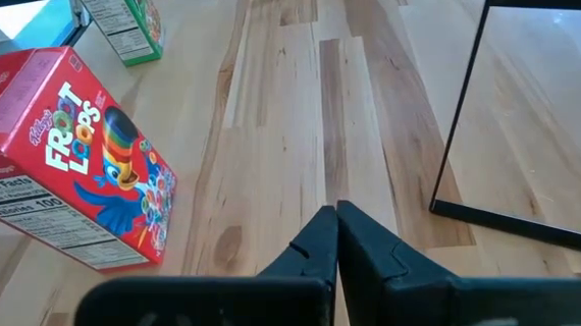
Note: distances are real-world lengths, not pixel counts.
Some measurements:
The direct distance between the spot at (307,18) and the spot at (66,90) works out to 27.6 centimetres.
Measured in 3D, the distance from the spot at (375,241) to the spot at (423,40) is 29.6 centimetres.
The z-distance from the camera to the spot at (66,90) is 16.5 centimetres.
Measured from the camera, the farther of the spot at (418,22) and the spot at (375,241) is the spot at (418,22).
The distance between the lens and the spot at (385,189) is 22.4 centimetres.
Straight-line distance, the spot at (418,22) to the spot at (196,169): 26.3 centimetres.
The range from the camera to the spot at (196,169) is 26.6 centimetres.
